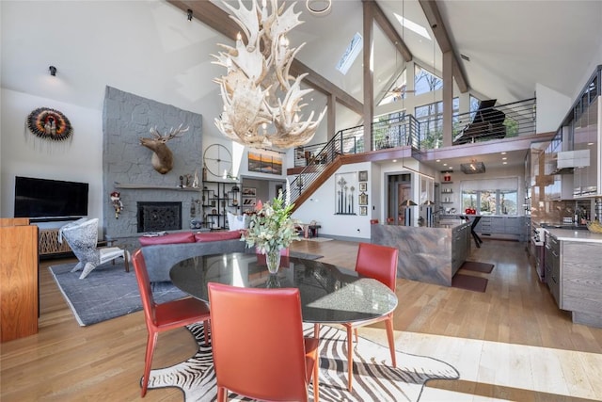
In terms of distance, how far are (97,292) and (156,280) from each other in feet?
2.54

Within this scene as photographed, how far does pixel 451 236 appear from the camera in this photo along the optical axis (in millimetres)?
4117

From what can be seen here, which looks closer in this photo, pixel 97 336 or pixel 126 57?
pixel 97 336

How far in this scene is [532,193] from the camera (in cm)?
576

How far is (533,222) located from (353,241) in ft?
15.2

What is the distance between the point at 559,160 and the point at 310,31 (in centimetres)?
716

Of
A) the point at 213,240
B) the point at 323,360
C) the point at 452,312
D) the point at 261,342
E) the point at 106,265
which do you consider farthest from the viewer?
the point at 106,265

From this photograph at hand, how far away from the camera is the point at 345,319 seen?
1.23 m

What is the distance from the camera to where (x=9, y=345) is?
2.35m

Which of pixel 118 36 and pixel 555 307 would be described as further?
pixel 118 36

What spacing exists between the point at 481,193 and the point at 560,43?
6.70m

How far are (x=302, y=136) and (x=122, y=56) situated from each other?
5309mm

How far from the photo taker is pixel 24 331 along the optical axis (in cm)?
252

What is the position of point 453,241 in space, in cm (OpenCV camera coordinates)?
(252, 67, 427)

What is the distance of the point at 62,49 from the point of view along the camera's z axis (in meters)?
5.33

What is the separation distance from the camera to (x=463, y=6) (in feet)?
17.7

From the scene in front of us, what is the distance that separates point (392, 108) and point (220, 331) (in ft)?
44.6

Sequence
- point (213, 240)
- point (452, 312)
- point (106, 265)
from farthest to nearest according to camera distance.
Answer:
point (106, 265) > point (213, 240) > point (452, 312)

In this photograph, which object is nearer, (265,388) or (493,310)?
(265,388)

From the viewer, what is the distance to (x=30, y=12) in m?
4.68

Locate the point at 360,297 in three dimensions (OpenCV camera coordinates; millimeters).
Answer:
(349, 566, 1511)

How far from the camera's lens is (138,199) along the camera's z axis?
6996 millimetres

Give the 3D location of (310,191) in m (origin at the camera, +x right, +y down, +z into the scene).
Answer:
(0.37, -0.35, 9.68)
